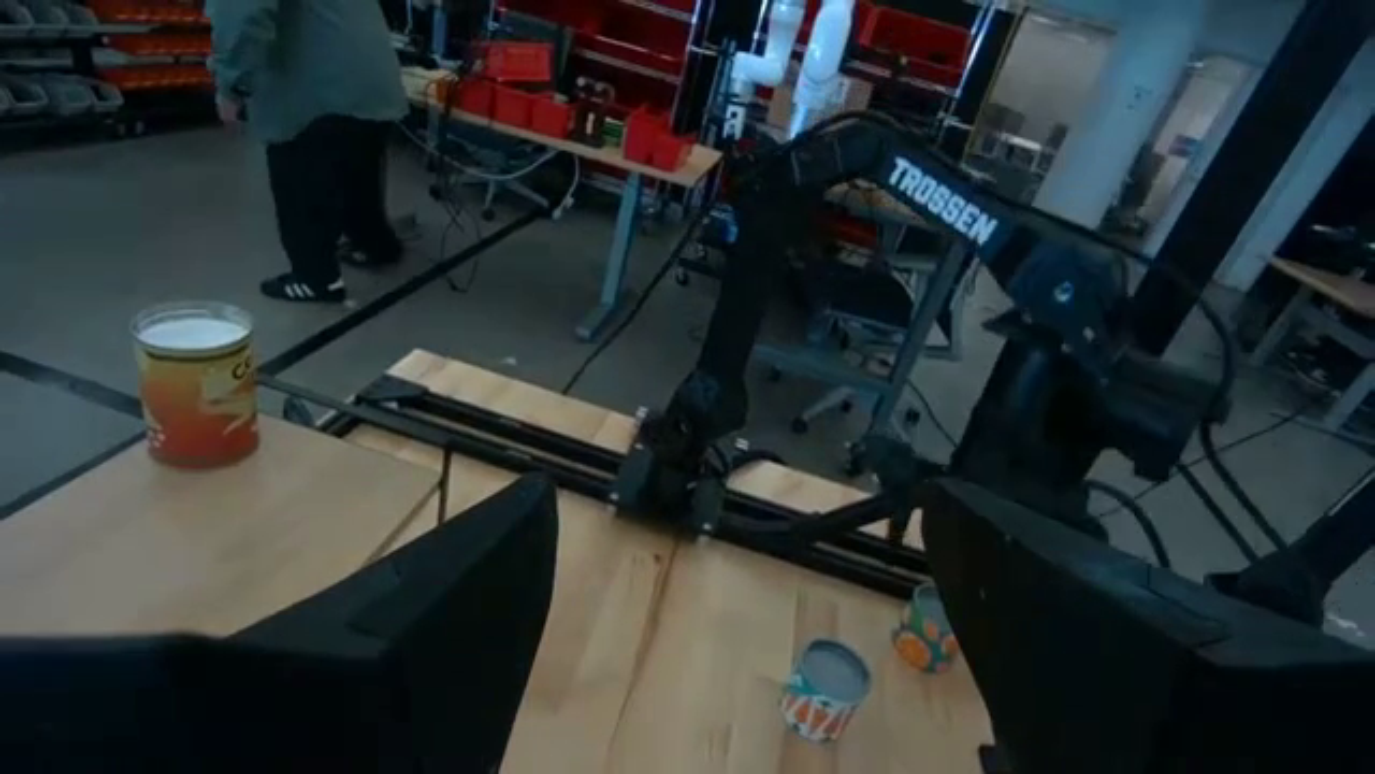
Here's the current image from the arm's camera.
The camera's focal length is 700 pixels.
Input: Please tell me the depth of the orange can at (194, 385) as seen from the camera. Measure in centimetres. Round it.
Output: The distance between the lens and the orange can at (194, 385) is 45cm.
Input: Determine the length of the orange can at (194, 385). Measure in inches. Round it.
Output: The longest measurement of the orange can at (194, 385) is around 5in.
